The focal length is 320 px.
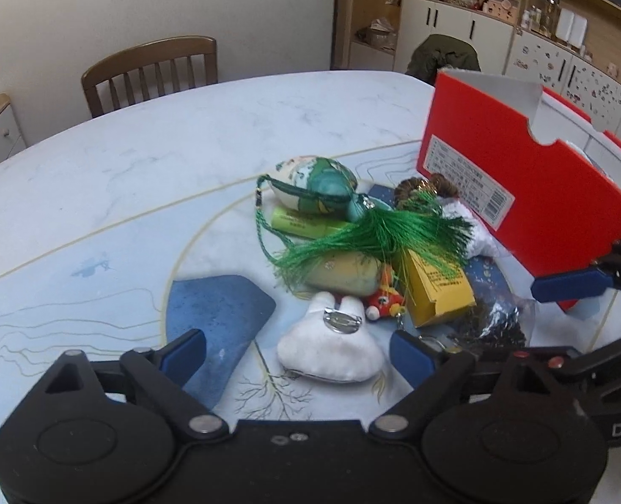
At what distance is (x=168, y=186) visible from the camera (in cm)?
26.7

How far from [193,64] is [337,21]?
7.870ft

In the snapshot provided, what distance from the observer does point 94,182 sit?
27.1 centimetres

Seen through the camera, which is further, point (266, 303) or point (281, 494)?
point (266, 303)

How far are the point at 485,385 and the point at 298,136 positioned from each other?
0.314 meters

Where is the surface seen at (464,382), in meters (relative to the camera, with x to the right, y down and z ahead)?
(0.045, 0.038, 0.079)

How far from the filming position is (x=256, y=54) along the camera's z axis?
1.036 metres

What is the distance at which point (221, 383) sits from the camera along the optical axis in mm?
154

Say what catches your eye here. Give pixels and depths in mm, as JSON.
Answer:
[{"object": "small red toy", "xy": [385, 301], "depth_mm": 179}, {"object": "yellow carton", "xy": [433, 288], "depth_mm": 166}, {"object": "metal pin", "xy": [327, 348], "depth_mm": 144}, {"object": "red box", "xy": [517, 191], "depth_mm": 208}, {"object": "green tasselled pouch", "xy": [319, 183], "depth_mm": 194}]

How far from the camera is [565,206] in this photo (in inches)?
6.77

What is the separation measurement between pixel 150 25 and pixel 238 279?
106.8 centimetres

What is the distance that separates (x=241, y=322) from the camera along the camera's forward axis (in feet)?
0.592

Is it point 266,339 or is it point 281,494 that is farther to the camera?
point 266,339

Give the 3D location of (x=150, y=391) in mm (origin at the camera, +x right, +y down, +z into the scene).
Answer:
(-40, 34, 65)

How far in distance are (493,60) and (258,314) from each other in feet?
7.243

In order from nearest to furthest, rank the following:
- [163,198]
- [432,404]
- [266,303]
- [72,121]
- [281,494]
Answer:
1. [281,494]
2. [432,404]
3. [266,303]
4. [163,198]
5. [72,121]

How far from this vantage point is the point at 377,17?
7.261 feet

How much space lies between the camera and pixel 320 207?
0.651 ft
